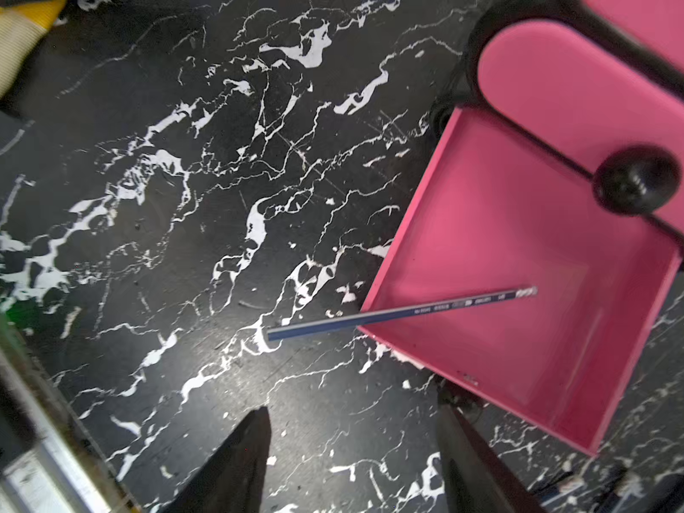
d(pixel (307,292), the drawer at (491,213)): 149 mm
camera depth of the drawer at (491,213): 210 mm
front-most of pixel (502,467), pixel (300,213): pixel (502,467)
direct distance pixel (438,479)–pixel (61,416): 272 mm
depth at pixel (465,191): 210 mm
pixel (438,479) z distance from camera: 206 mm
pixel (61,416) observed depth: 209 mm
